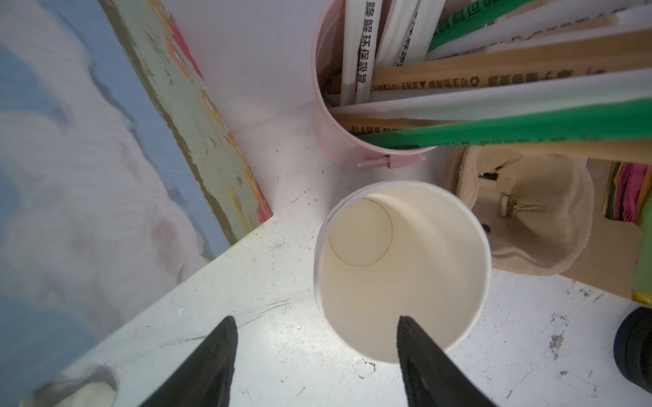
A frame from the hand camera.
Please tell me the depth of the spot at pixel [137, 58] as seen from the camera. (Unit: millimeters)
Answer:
~105 millimeters
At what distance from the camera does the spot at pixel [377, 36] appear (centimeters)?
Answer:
~13.5 centimeters
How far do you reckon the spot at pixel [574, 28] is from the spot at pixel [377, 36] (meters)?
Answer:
~0.085 meters
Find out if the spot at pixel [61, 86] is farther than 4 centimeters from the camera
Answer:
yes
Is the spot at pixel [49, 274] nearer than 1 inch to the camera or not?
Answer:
no
